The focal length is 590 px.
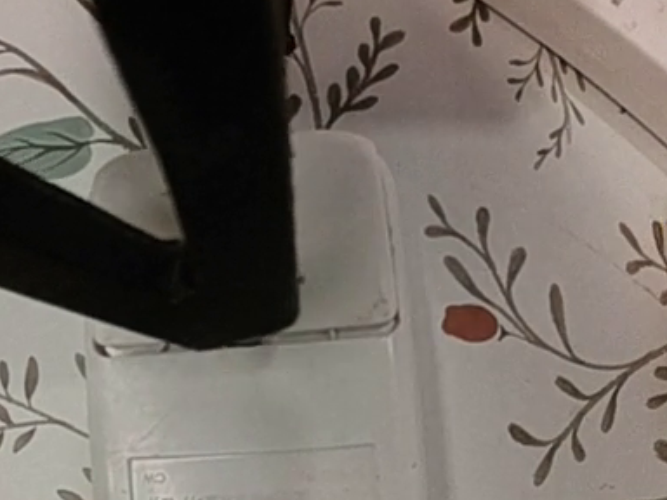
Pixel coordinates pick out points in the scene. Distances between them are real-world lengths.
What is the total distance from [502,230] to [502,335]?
2.0 cm

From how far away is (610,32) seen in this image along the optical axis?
104 mm

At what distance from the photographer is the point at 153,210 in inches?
3.78

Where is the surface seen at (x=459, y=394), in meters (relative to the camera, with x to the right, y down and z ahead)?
(0.023, 0.026, 0.104)

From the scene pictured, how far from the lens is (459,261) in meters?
0.111

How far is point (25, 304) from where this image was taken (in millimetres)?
107

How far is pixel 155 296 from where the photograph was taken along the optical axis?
2.39 inches

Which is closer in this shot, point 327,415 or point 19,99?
point 327,415

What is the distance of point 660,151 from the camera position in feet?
0.386

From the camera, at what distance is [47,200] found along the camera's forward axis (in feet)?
0.176

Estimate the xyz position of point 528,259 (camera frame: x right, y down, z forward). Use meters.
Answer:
(0.038, 0.002, 0.111)

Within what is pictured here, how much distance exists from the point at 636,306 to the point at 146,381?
0.305 ft

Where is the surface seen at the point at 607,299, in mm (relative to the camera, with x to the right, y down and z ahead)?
(54, 9, 109)

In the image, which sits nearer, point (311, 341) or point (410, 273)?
point (311, 341)

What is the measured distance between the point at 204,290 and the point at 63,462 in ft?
0.213

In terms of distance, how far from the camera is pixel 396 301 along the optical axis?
0.304 feet

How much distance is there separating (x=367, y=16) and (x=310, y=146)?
44 mm

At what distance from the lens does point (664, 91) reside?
104 mm

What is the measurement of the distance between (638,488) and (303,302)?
0.248ft
